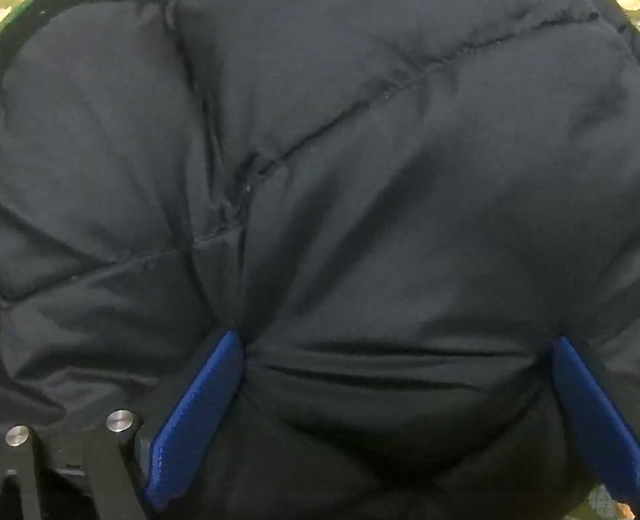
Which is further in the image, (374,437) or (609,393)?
(374,437)

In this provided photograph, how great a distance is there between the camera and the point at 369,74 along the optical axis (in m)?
0.10

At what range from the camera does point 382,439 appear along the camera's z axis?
0.09 m

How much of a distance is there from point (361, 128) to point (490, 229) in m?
0.04

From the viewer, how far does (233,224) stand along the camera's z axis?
101mm

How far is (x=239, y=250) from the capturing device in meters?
0.10

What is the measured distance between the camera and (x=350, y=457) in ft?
0.31

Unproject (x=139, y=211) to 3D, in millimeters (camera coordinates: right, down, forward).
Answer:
(-48, -12, 100)

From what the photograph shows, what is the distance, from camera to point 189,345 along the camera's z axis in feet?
0.34

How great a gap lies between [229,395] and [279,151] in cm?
6.0

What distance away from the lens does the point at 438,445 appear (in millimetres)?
89

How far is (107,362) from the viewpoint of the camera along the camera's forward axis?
0.321 feet

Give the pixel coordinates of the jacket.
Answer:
(332,130)

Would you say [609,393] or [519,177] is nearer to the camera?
[609,393]

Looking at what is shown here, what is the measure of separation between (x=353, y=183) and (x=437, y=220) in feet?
0.07

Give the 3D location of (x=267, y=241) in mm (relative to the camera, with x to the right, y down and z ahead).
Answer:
(-12, -4, 96)

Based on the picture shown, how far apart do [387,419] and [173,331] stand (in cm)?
5.8
